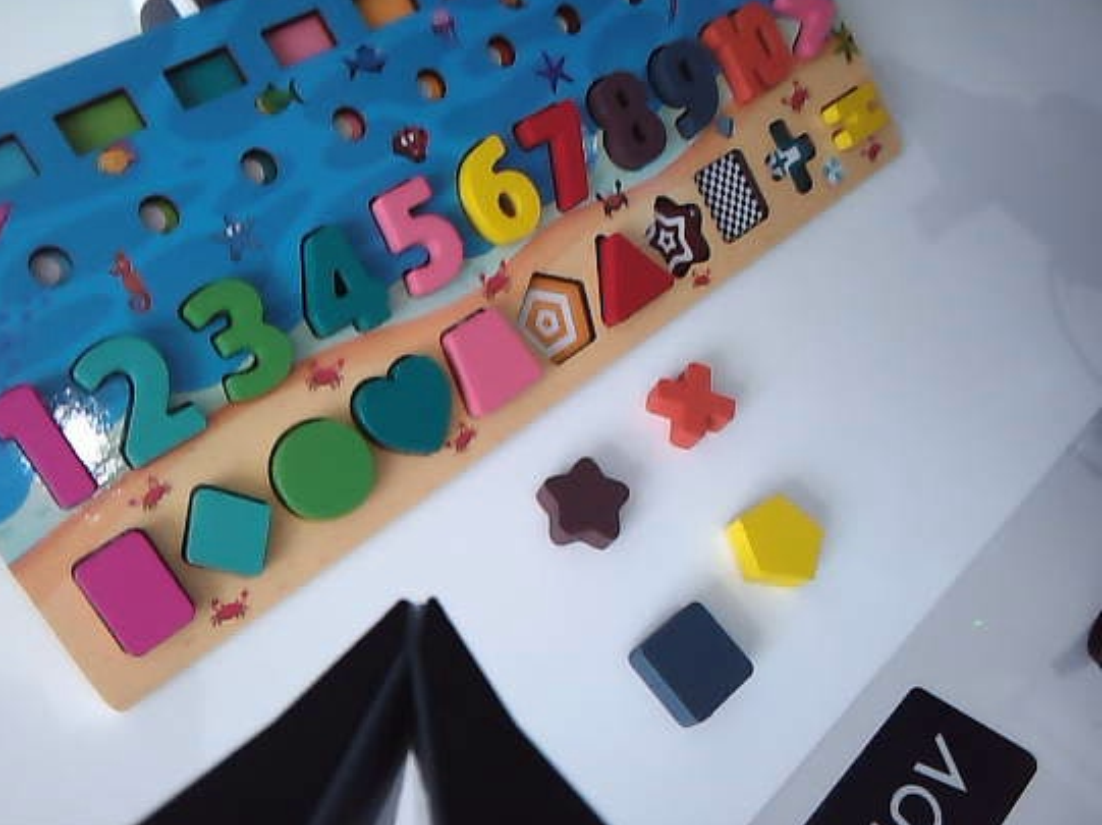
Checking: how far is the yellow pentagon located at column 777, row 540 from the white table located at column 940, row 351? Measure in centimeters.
13.8 cm
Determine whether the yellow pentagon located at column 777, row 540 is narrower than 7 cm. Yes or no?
Yes
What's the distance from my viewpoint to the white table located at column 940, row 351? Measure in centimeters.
42.2 cm
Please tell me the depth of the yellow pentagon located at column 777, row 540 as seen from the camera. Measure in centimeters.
36.3 cm
